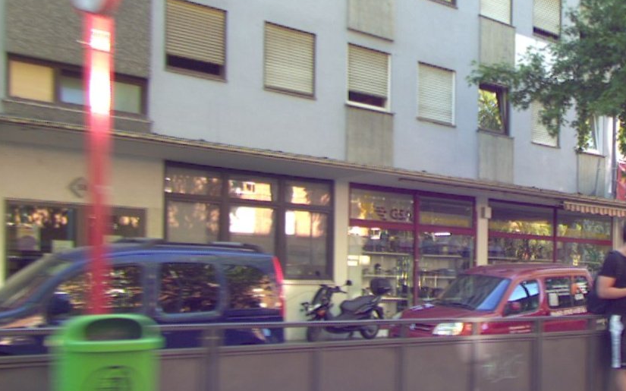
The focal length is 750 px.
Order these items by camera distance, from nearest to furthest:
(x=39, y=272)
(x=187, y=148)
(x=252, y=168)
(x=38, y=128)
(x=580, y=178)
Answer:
(x=39, y=272)
(x=38, y=128)
(x=187, y=148)
(x=252, y=168)
(x=580, y=178)

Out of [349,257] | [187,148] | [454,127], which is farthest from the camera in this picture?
[454,127]

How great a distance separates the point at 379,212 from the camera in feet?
55.2

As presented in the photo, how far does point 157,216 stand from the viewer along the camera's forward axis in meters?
14.0

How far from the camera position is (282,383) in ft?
14.9

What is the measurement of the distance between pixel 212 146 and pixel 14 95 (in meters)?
3.12

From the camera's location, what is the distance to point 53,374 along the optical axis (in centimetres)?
798

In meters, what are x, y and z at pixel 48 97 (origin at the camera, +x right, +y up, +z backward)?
(-4.26, 1.49, -13.27)

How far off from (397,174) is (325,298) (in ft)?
9.40

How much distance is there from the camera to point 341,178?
16152 mm

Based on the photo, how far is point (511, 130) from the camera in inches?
754

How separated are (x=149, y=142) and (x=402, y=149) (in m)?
6.41

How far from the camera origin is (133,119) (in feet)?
45.4

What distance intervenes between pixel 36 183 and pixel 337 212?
5.86m

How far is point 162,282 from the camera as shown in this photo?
861cm

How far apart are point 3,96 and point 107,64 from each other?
991 cm

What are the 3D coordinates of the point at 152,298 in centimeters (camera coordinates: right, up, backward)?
(-174, -111, -853)

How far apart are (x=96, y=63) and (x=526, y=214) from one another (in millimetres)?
21437

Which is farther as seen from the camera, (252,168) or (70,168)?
(252,168)

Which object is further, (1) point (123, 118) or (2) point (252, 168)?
(2) point (252, 168)

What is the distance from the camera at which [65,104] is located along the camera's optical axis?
13335 mm

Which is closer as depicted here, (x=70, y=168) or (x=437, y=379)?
(x=437, y=379)

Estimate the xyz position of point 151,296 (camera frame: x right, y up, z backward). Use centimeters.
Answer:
(-209, -129, -1021)
